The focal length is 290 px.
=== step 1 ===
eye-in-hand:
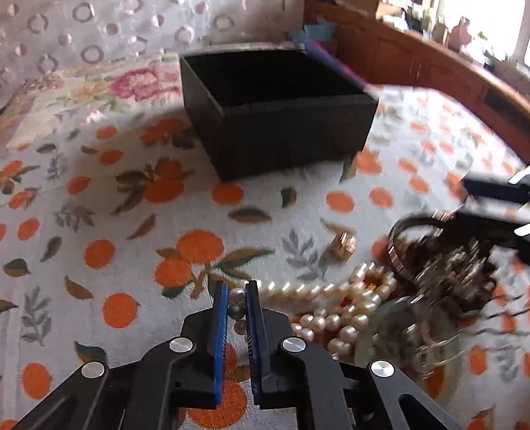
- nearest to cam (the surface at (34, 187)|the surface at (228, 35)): The surface at (34, 187).
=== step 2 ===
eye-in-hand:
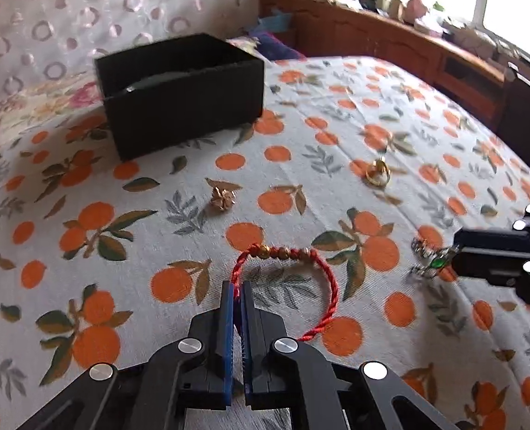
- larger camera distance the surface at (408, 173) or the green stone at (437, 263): The surface at (408, 173).
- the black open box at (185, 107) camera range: 19cm.
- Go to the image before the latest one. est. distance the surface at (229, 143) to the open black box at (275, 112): 3cm.
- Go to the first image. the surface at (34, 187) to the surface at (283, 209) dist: 20cm.
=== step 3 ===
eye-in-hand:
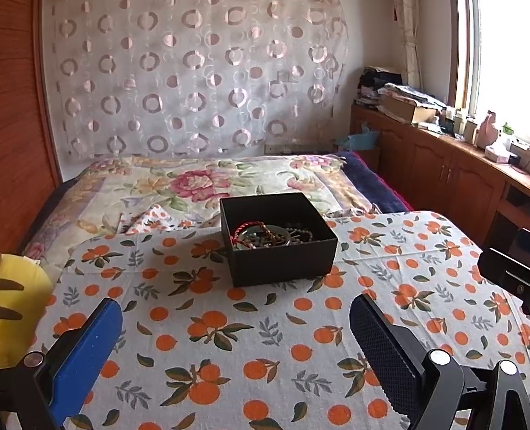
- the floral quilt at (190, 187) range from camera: 118cm.
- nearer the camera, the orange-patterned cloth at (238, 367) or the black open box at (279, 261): The orange-patterned cloth.
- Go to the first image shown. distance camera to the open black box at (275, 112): 17cm.
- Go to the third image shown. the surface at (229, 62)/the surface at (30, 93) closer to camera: The surface at (30, 93).
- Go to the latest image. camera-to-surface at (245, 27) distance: 175cm.
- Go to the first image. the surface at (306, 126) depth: 19cm.
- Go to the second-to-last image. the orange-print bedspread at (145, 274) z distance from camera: 14cm.
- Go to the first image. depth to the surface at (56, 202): 17cm.
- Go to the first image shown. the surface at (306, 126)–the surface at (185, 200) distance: 10cm.
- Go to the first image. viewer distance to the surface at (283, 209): 19cm.
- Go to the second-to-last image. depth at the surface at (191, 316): 13cm.
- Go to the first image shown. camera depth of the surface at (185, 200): 18cm.
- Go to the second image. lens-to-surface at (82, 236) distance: 15cm.
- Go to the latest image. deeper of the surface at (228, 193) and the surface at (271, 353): The surface at (228, 193).
